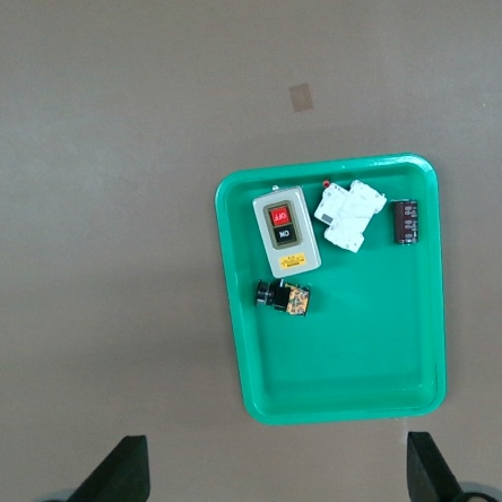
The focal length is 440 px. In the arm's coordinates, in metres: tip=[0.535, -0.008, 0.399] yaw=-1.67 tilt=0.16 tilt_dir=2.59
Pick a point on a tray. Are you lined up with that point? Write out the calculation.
Tray: at (363, 356)
Where the gripper would land: (319, 258)
Offset right in the image ≈ 0.055 m
Offset up in the image ≈ -0.139 m
Image right, in the arm's axes = (cos(yaw), sin(yaw)) = (cos(-1.67), sin(-1.67)) = (-0.099, -0.995)
Image up, in the arm's axes = (-sin(yaw), cos(yaw)) = (0.995, -0.099)
Move = offset right × image right + offset up × image up = 0.055 × (-0.099, -0.995) + (-0.139) × (0.995, -0.099) = (-0.144, -0.041) m
Goal = tip + move = (0.535, -0.008) + (-0.144, -0.041) = (0.391, -0.049) m
Length of the move = √((-0.144)² + (-0.041)²) = 0.150 m
Lined up (within 0.02 m)? 0.150 ≥ 0.02, so no
